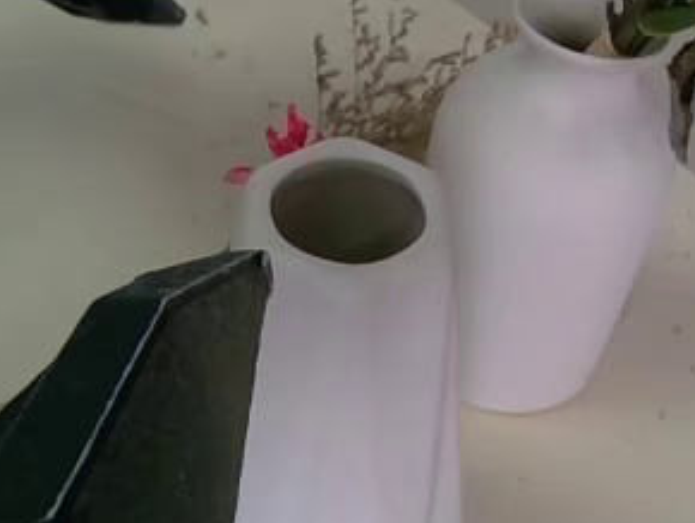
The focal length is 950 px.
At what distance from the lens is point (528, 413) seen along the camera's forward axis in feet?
1.083

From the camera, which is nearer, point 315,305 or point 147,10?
point 315,305

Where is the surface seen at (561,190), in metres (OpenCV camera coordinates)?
(0.059, -0.020, 0.259)

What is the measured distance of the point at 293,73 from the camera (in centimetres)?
45.6

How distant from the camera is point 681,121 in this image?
0.907 feet

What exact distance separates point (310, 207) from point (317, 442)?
49 mm

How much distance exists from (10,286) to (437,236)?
0.699 feet

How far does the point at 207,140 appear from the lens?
1.363ft

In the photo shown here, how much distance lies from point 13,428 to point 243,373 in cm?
3.4

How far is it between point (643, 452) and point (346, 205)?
6.89 inches

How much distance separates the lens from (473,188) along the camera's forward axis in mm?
271

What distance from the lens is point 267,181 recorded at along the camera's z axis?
0.651ft

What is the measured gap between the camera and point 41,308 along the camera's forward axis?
1.145 feet

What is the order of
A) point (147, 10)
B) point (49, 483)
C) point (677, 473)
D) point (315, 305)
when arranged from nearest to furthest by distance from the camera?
point (49, 483)
point (315, 305)
point (147, 10)
point (677, 473)

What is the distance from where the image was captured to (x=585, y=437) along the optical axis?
32.7 cm

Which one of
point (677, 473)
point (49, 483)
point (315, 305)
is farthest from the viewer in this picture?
point (677, 473)

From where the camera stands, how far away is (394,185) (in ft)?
0.668

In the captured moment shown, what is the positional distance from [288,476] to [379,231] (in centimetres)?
5.5

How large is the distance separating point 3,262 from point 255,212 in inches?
7.87

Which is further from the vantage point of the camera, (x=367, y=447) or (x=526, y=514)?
(x=526, y=514)

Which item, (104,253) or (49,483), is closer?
(49,483)

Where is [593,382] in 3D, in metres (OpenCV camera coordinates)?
(0.090, 0.044, 0.343)

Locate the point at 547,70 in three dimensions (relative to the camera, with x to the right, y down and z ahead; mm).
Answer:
(54, -52, 251)
